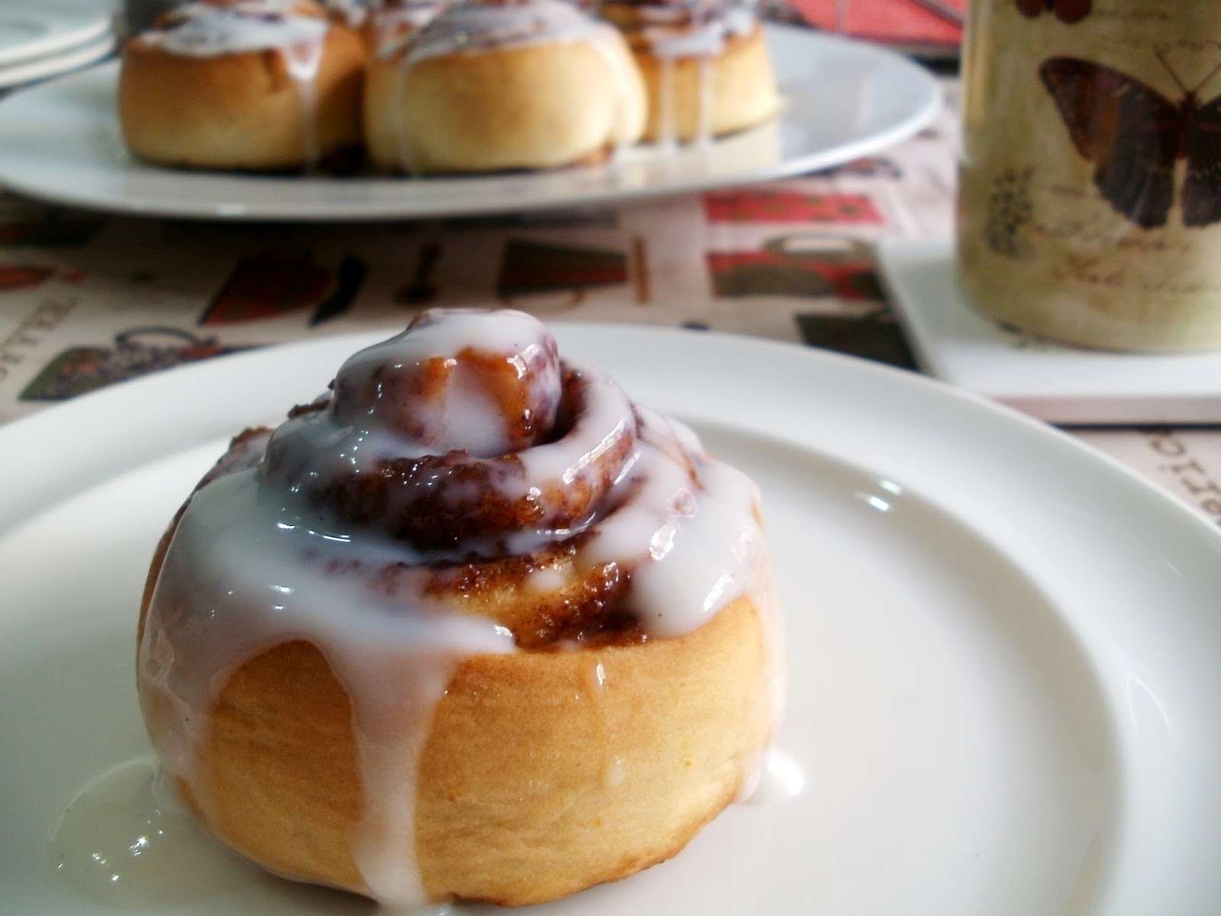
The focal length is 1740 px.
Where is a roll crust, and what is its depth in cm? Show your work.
Location: (497, 755)
Edges: (185, 794), (766, 736)
Size in the image = √((766 − 185)² + (794 − 736)²) = 584 px
Real size ≈ 7.3 cm
Depth = focal length × real size ÷ size in the image = 1740 × 7.3 ÷ 584 = 21.8 cm
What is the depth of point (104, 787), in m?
0.23
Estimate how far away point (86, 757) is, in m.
0.24
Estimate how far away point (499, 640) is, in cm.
21.6
